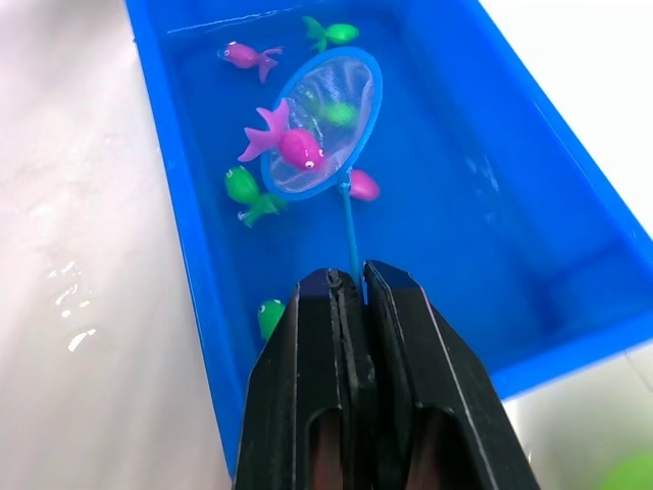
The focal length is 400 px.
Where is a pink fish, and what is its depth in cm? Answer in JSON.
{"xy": [237, 53], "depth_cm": 25.7}
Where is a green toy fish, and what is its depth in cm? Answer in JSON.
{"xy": [241, 186], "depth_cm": 22.0}
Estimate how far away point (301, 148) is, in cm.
19.1
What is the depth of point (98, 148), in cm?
26.8
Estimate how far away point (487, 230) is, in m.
0.223
